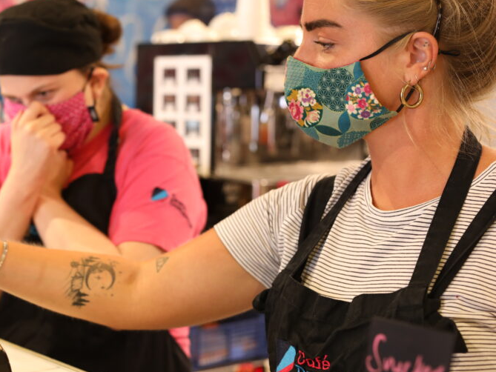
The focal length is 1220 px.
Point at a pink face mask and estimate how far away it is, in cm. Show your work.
Position in the image: (63, 117)
Endpoints: (3, 103), (92, 125)
Apparent size = sqrt((92 - 3)^2 + (125 - 103)^2) = 92 px
Actual size: about 13.5 cm
Depth = focal length * actual size / apparent size = 1220 * 13.5 / 92 = 179.0 cm
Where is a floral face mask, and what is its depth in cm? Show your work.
Position in the image: (335, 100)
Endpoints: (285, 90), (396, 114)
Apparent size = sqrt((396 - 285)^2 + (114 - 90)^2) = 114 px
Actual size: about 13.5 cm
Depth = focal length * actual size / apparent size = 1220 * 13.5 / 114 = 144.5 cm
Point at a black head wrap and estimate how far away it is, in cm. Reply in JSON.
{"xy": [44, 37], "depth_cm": 173.4}
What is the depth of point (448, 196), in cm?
136.3
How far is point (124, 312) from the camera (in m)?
1.554
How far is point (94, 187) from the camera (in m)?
1.809
